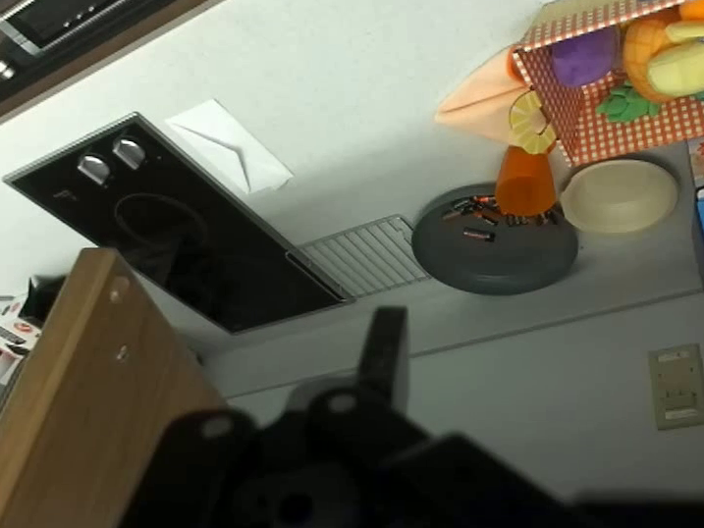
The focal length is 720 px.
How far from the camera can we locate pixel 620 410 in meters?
0.936

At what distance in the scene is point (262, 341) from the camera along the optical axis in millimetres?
1486

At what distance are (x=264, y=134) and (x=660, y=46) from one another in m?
0.542

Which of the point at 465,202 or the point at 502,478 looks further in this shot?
the point at 465,202

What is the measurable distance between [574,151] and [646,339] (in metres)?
0.315

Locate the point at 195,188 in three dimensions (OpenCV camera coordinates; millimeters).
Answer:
(-230, -114, 1125)

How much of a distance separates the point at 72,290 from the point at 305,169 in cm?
72.0

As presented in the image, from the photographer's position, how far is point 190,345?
154.8 cm

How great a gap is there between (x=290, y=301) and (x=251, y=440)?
1226mm

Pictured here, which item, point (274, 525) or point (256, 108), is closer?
point (274, 525)

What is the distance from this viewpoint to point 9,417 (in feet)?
1.035

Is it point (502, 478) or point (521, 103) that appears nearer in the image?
point (502, 478)

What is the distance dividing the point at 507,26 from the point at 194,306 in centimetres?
83.7

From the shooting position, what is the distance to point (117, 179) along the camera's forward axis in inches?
44.78

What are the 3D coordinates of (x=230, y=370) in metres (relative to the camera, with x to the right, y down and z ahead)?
(-0.240, 0.214, 1.514)

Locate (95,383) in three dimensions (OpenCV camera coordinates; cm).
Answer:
(-11.4, 5.4, 35.0)

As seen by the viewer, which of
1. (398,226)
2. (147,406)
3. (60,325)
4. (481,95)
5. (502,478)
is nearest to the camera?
(502,478)

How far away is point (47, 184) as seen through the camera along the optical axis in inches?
46.46

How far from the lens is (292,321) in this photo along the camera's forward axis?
1.403 meters

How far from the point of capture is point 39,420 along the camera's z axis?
12.41 inches

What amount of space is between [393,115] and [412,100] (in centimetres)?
3.7

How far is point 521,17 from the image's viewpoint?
79.1cm

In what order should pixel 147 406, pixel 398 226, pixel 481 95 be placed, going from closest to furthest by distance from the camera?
pixel 147 406 → pixel 481 95 → pixel 398 226
